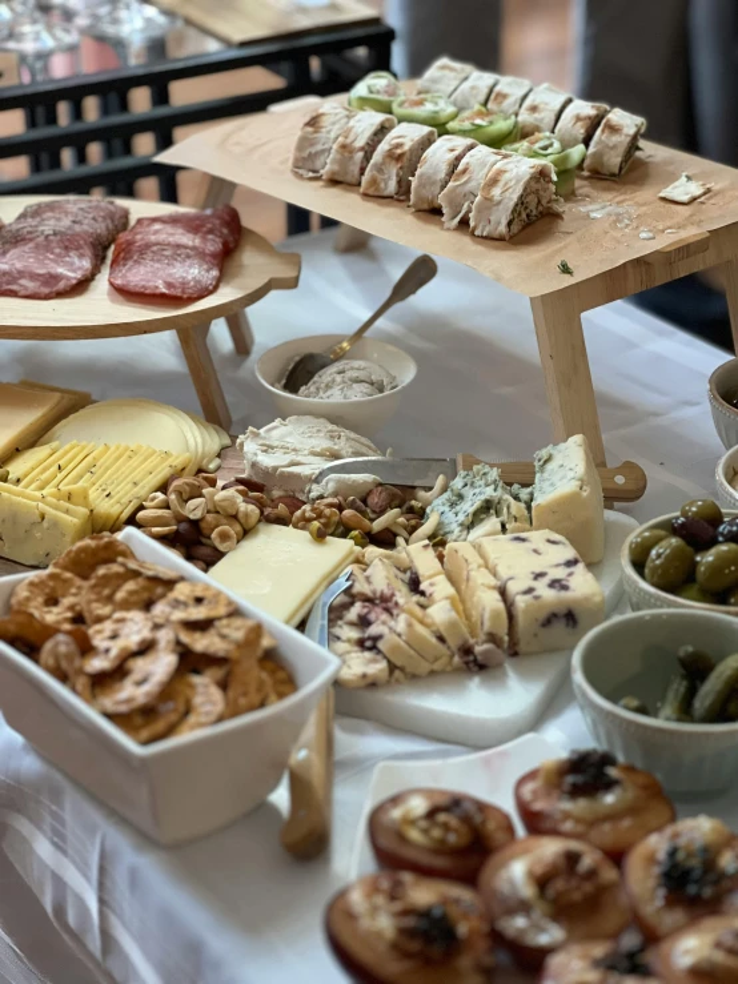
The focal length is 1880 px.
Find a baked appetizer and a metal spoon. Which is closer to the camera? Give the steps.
Baked appetizer: at (593, 802), depth ≈ 93.9 cm
Metal spoon: at (340, 350), depth ≈ 146.1 cm
Comparison: 93.9 < 146.1
Closer: baked appetizer
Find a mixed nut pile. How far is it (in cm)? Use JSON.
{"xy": [248, 503], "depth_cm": 119.2}
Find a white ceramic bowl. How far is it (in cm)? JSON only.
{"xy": [339, 409], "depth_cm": 134.5}
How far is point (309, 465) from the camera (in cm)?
126.4
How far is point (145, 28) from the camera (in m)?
1.865
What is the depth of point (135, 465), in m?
1.255
